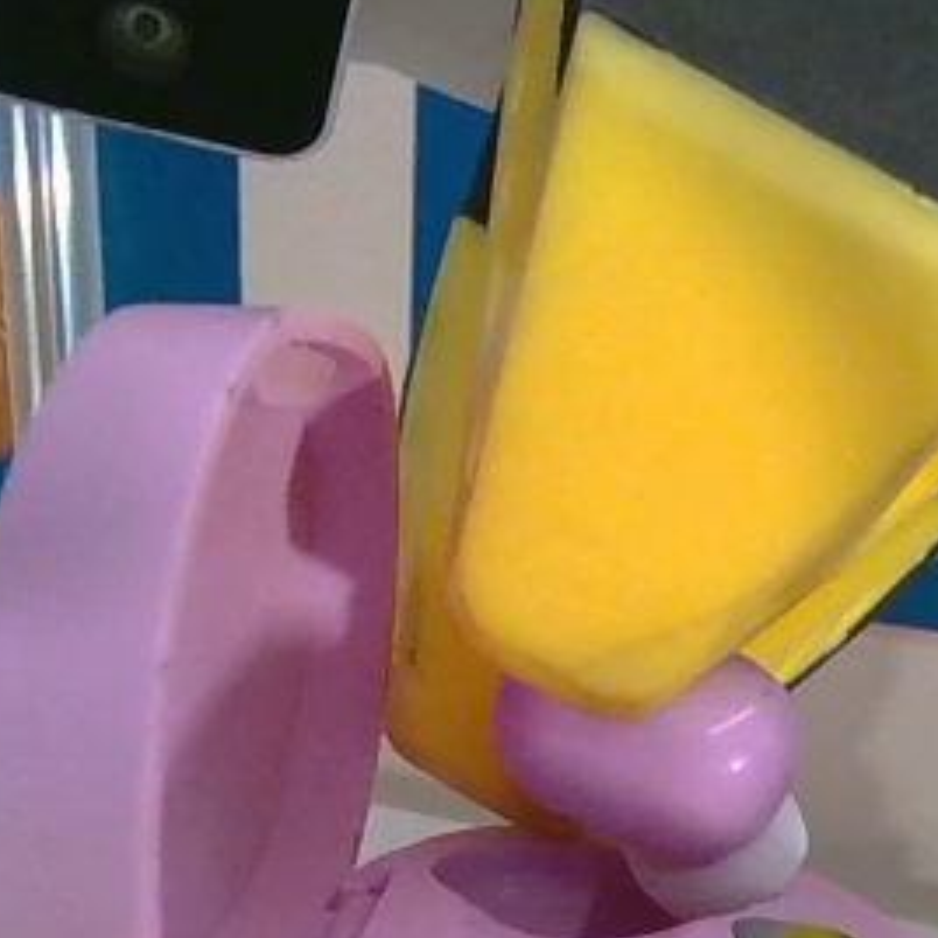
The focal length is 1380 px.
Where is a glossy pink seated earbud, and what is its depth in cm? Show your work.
Position in the image: (680, 785)
Endpoints: (548, 806), (792, 780)
Size in pixels = sqrt((792 - 548)^2 + (806 - 780)^2) = 245 px
Actual size: about 1.6 cm
Distance = focal length * actual size / size in pixels = 1380 * 1.6 / 245 = 9.0 cm
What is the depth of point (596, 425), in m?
0.082
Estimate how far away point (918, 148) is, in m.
0.085
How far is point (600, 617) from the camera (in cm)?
8.3
